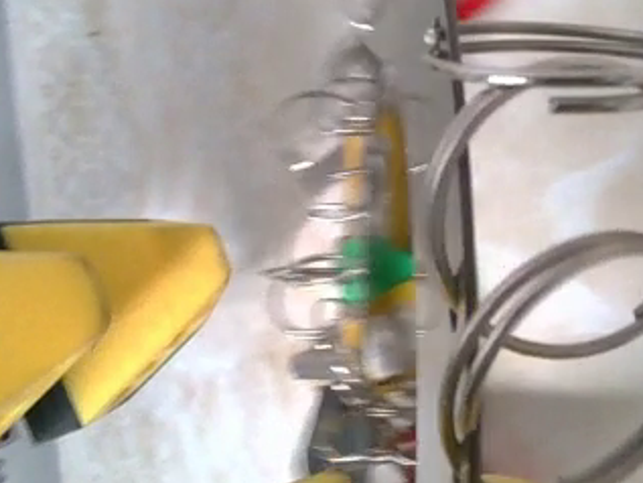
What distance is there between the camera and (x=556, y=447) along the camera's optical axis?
14.8 cm

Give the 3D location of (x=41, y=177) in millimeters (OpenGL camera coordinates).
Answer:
(-205, 48, -613)

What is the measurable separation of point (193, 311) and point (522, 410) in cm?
9.0

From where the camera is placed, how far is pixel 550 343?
0.15m

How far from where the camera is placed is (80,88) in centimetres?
46.9

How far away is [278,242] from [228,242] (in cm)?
4.2

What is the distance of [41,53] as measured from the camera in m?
0.56

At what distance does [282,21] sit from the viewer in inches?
9.11

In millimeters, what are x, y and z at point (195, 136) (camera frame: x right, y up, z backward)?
(-47, 39, -306)

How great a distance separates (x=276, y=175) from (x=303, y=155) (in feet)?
0.06

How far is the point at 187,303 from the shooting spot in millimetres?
208

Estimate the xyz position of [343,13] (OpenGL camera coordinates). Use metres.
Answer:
(0.006, 0.058, -0.200)

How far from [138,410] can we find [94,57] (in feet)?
0.61

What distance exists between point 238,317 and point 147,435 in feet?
0.51

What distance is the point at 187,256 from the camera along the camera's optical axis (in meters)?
0.21

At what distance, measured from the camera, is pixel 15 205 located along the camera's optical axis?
737mm

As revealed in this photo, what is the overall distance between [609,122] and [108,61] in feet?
1.07

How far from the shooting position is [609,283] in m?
0.13
